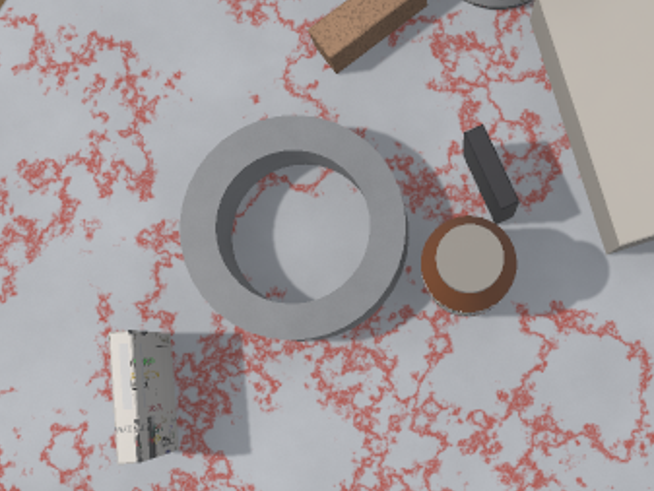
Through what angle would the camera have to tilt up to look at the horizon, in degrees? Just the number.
83
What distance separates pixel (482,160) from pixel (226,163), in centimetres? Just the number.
12.8
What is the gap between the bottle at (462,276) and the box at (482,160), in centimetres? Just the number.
0.7
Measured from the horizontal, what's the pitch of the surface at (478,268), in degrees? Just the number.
0
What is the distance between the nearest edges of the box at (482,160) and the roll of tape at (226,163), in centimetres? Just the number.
3.9
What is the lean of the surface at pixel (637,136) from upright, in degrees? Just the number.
90
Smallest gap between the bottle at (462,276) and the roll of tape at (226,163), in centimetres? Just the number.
1.0
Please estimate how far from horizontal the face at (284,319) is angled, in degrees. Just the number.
0
